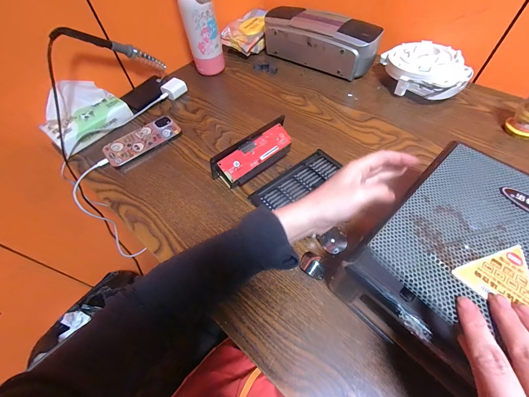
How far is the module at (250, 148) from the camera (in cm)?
42.5
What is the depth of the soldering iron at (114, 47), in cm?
47.9
